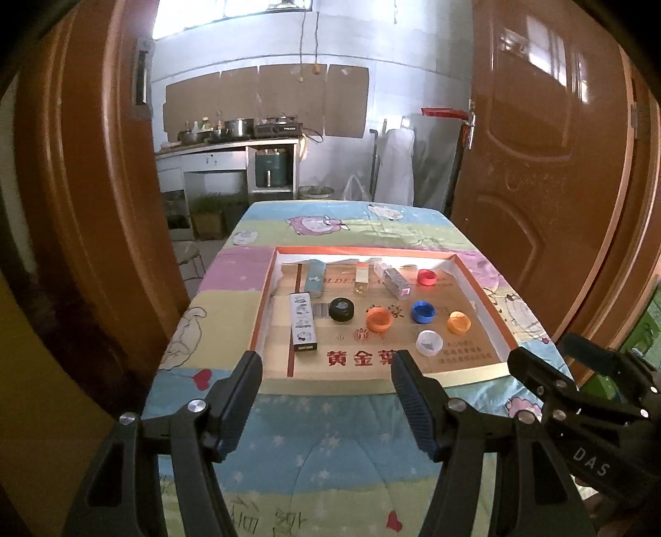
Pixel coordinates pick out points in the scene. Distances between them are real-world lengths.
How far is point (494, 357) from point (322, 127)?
2.089 meters

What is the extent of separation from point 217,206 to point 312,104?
1.141 meters

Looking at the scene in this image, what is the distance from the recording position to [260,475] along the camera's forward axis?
0.157m

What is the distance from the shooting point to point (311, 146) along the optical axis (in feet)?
6.127

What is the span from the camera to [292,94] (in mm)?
1599

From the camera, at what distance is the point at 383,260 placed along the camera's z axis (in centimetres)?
38.8

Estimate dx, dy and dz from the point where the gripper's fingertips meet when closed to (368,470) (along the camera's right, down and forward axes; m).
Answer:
(0.034, 0.114, 0.037)

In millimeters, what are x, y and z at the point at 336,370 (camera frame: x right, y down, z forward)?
(9, 83, 247)

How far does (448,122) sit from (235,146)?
4.310ft

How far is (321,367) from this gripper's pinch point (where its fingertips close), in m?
0.128

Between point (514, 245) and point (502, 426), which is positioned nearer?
point (502, 426)

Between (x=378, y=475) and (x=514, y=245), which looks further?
(x=514, y=245)

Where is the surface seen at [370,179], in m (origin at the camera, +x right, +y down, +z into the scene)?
(0.373, -0.947, 2.039)

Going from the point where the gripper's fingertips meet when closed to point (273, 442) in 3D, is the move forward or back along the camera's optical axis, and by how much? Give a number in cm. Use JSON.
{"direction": "forward", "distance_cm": 5.2}

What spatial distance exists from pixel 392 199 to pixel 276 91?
4.378ft

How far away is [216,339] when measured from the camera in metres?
0.267

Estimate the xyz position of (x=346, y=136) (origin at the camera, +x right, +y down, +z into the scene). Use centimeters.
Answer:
(15.8, -126.7, 183.8)

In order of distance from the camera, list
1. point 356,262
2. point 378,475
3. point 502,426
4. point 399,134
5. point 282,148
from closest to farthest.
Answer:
point 502,426
point 378,475
point 356,262
point 399,134
point 282,148

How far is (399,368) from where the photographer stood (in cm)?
10.7

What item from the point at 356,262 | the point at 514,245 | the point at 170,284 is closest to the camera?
the point at 170,284

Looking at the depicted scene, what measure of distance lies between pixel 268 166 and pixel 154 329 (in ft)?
5.415

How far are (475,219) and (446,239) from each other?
1.847ft

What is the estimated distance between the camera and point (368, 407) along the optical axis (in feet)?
0.708

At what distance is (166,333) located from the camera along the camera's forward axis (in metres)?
0.262

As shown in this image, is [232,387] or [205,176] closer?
[232,387]

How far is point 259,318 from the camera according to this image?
265mm

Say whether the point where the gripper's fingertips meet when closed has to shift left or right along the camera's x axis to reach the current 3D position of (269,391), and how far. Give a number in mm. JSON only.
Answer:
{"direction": "left", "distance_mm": 53}
